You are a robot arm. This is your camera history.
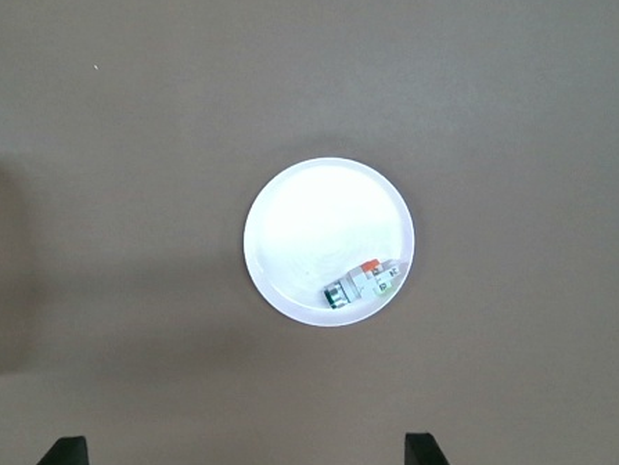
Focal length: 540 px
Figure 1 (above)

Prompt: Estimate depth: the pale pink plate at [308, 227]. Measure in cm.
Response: ~57.6 cm

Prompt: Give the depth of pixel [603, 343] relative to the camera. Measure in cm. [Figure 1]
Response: ~60.6 cm

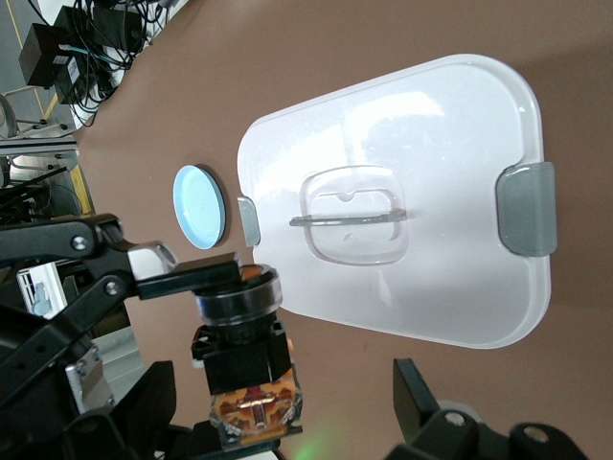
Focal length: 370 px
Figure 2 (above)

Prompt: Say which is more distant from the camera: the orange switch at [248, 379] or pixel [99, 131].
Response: Pixel [99, 131]

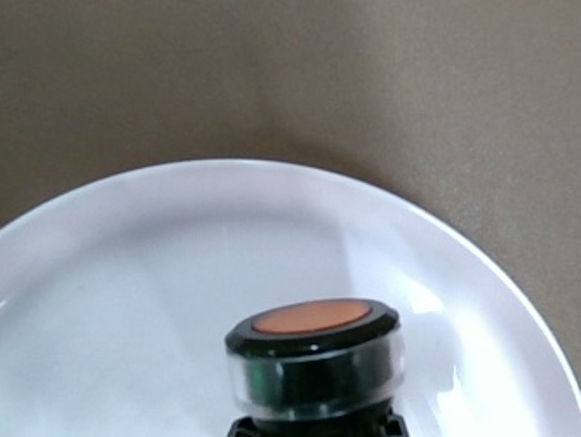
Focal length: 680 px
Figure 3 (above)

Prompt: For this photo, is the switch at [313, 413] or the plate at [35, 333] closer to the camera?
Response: The switch

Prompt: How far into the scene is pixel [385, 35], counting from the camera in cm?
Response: ~16.6 cm

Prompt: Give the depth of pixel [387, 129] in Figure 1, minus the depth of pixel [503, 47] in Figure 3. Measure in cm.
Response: 41.6 cm

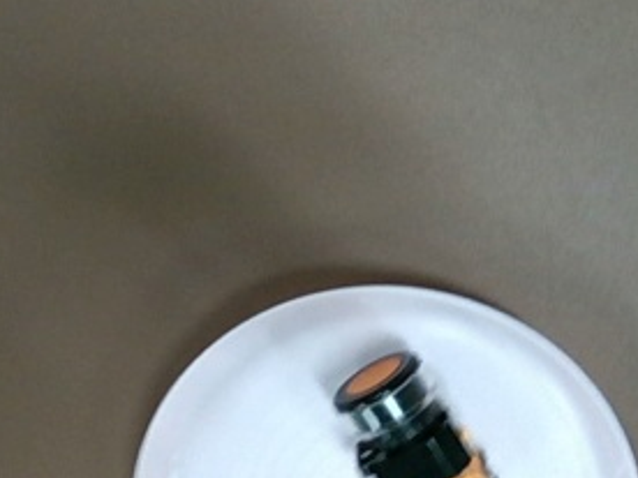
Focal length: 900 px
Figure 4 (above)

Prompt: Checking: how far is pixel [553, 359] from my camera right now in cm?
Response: ~30.0 cm

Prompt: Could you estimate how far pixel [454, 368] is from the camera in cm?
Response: ~30.2 cm

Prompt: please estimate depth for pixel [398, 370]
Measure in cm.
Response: ~28.9 cm

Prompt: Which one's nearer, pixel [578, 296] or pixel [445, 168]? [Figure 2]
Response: Pixel [445, 168]

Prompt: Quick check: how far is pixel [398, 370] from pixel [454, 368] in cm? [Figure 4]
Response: ~2.4 cm

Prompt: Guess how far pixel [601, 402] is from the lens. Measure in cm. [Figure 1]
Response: ~61.3 cm

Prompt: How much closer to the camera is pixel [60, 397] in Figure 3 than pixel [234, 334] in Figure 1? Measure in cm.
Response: 43.2 cm

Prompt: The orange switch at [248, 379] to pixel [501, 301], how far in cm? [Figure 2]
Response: ~20.3 cm

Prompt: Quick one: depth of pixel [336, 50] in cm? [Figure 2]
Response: ~50.3 cm

